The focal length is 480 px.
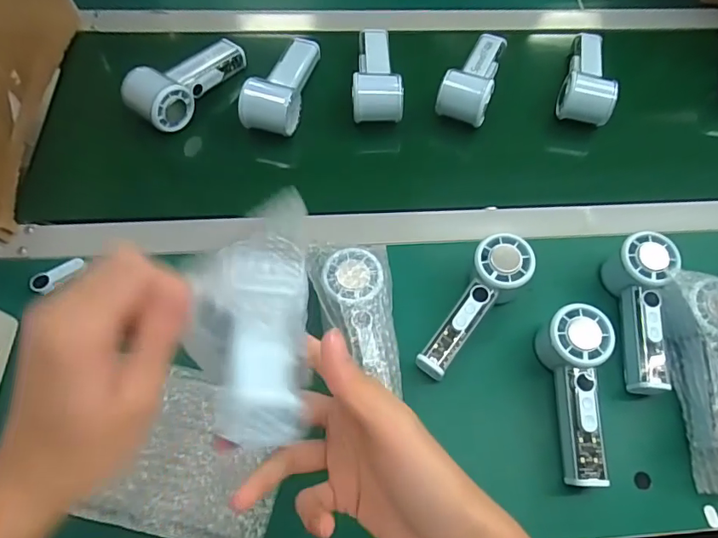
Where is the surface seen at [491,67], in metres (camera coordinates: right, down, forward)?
(0.171, -0.259, 0.606)

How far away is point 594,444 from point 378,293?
8.97 inches

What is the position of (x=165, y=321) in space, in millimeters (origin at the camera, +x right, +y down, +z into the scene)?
(-94, 26, 245)

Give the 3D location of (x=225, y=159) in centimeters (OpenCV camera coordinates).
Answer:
(-17.6, -14.6, 66.0)

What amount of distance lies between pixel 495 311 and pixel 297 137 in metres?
0.324

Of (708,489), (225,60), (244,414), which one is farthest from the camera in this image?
(225,60)

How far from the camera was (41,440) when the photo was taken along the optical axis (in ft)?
0.738

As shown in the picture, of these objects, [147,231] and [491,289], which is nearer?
[491,289]

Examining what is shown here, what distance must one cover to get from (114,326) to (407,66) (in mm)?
515

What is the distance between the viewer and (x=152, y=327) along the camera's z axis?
0.241 m

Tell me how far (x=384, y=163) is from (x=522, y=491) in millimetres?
420

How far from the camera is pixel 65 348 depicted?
0.734ft

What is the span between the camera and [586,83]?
1.818 feet

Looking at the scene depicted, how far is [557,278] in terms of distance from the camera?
1.659 ft

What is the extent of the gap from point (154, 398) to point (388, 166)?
466mm

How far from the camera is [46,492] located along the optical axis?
0.744 ft

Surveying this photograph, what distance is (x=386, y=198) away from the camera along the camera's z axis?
0.656m

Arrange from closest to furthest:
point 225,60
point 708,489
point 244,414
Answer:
point 244,414 → point 708,489 → point 225,60

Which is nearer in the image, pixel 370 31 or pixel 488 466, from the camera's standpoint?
pixel 488 466

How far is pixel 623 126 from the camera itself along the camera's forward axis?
96.5 centimetres

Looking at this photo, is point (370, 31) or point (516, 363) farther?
point (370, 31)

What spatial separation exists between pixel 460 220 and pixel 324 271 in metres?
0.186

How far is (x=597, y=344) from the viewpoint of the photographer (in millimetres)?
412
